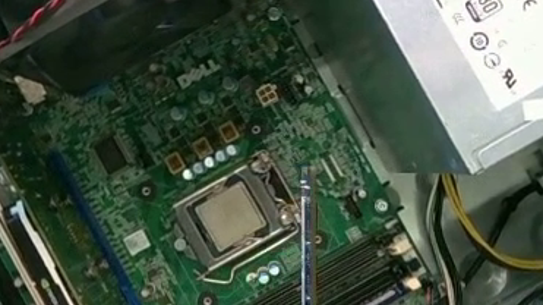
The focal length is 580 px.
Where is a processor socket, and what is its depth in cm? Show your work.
Location: (240, 214)
Edges: (190, 245), (287, 187)
Apparent size = √((287 - 190)² + (245 - 187)²) = 113 px
Actual size ≈ 6.6 cm
Distance = focal length · actual size / apparent size = 580 · 6.6 / 113 = 33.9 cm
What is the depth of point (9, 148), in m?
0.290
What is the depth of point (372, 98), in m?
0.294
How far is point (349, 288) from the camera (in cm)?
34.0
